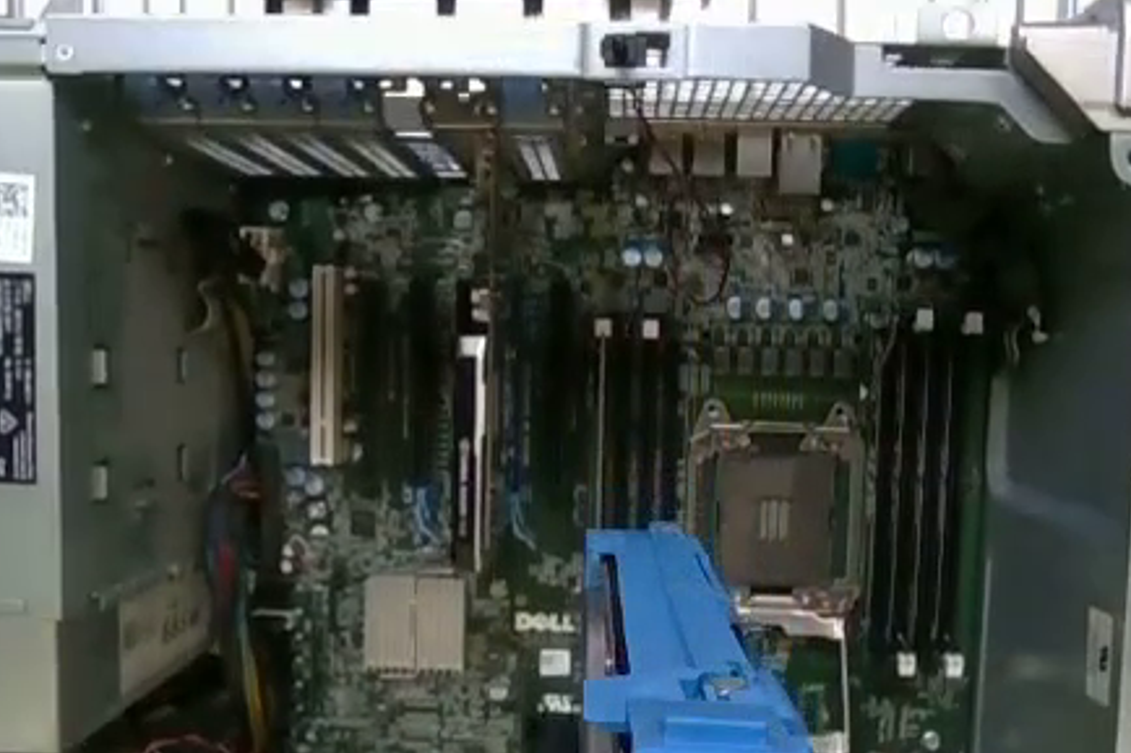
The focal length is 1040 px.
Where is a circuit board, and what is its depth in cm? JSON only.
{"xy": [499, 371], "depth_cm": 39.6}
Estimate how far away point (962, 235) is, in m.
0.45
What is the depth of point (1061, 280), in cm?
38.5
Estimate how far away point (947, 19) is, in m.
0.45
